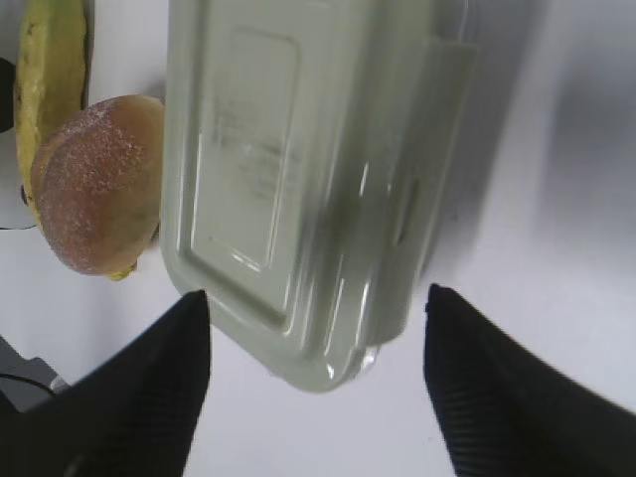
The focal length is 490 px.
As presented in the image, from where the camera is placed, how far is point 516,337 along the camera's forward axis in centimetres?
17.6

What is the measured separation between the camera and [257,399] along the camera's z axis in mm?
283

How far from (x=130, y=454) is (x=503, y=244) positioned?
0.456 ft

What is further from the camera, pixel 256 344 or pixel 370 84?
pixel 256 344

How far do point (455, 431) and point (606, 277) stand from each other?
3.37 inches

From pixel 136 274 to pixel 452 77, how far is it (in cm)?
28.2

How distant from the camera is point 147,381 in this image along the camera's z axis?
81 mm

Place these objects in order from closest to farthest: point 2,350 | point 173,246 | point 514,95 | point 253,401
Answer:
point 514,95 → point 173,246 → point 253,401 → point 2,350

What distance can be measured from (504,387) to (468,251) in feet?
0.358

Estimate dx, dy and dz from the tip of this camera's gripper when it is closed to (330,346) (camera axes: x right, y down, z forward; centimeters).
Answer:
(0.4, 1.5, 3.7)

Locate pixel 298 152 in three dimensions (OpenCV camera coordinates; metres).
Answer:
(-0.007, -0.021, 0.150)

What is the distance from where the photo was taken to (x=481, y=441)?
0.086 meters

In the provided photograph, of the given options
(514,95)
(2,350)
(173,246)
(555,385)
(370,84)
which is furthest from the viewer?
(2,350)

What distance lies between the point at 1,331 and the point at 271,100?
58.3cm

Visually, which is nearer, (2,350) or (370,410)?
(370,410)

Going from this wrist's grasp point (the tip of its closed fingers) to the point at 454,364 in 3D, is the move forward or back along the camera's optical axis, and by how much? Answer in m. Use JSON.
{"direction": "back", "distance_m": 0.023}

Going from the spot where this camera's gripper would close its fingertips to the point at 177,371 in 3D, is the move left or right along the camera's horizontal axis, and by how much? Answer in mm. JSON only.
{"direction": "left", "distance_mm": 27}

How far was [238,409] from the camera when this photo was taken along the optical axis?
11.72 inches

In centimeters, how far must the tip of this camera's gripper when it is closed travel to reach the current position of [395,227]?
3.9

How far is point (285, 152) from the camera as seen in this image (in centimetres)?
15.3

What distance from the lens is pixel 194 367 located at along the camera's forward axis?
0.106m

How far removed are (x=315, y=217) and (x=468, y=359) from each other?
0.070m

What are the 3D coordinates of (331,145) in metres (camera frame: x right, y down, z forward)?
(0.003, -0.022, 0.141)

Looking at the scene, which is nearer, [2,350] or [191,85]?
[191,85]

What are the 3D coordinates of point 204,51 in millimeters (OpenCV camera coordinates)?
(-40, -59, 170)

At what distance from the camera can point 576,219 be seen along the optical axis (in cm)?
15.7

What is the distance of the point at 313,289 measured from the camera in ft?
0.508
